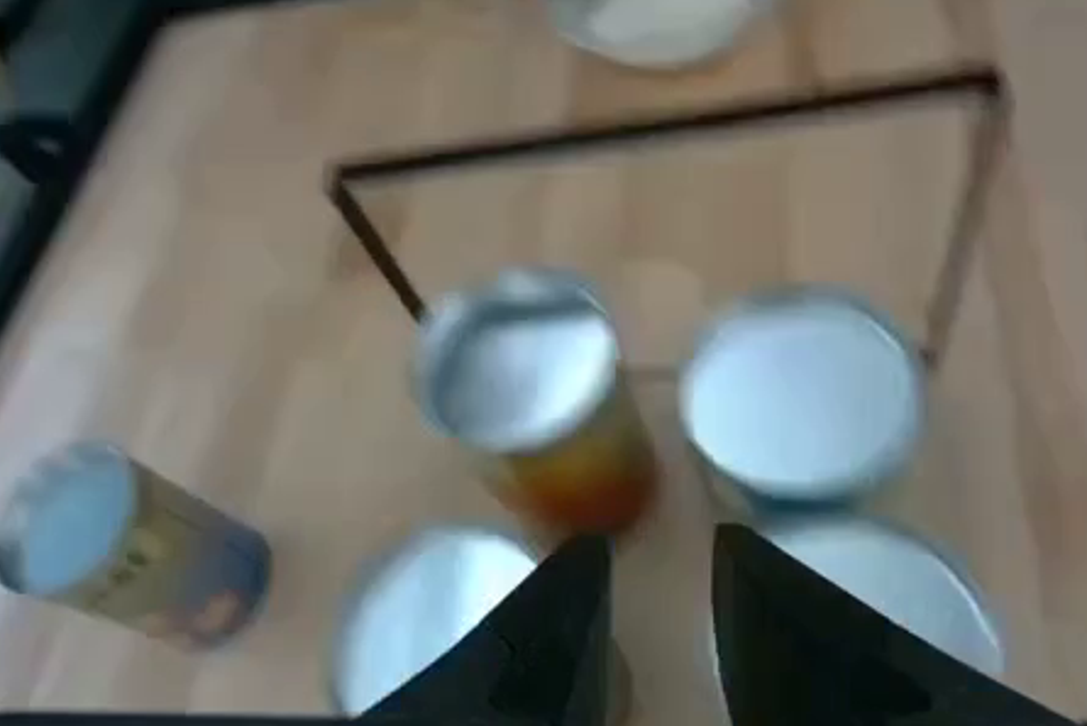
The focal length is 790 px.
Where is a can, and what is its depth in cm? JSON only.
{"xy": [113, 543], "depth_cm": 30.8}
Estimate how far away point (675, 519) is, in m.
0.318
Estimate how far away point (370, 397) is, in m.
0.439
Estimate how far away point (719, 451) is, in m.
0.221
